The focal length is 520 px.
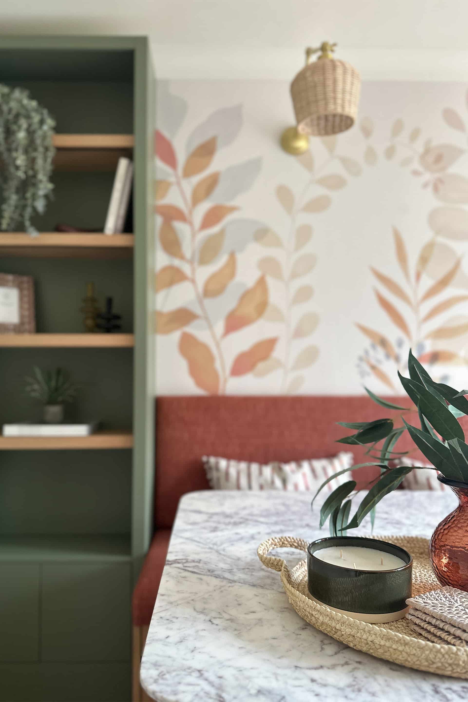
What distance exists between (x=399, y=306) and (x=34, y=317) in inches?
61.8

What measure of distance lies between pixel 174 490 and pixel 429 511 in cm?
105

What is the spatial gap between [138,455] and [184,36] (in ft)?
5.66

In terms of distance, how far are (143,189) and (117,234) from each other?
19 centimetres

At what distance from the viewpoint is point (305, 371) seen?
2.29 metres

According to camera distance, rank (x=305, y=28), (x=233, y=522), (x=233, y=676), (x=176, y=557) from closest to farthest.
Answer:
1. (x=233, y=676)
2. (x=176, y=557)
3. (x=233, y=522)
4. (x=305, y=28)

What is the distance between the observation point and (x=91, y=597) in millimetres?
1829

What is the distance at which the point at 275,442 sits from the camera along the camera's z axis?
2.15 metres

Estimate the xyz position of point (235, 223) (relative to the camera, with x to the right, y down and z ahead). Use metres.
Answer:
(0.01, -0.56, 2.28)

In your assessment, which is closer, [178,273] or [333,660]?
[333,660]

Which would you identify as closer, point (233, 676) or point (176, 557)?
point (233, 676)

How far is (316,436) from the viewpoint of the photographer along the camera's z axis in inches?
85.1

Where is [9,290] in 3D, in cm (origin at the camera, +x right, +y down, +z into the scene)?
(-88, -24, 205)

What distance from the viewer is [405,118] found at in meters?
2.33

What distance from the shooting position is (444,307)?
2324 millimetres

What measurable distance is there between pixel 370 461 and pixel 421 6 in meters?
1.77

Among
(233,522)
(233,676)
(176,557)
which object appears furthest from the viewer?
(233,522)

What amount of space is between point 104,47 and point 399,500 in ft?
6.15

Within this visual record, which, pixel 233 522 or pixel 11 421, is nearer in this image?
pixel 233 522

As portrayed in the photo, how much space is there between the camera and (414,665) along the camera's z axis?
661mm

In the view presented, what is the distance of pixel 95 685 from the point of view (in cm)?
183

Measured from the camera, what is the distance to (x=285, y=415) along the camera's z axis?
2.17 meters

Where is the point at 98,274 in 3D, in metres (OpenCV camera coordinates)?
(-0.59, -0.33, 2.26)
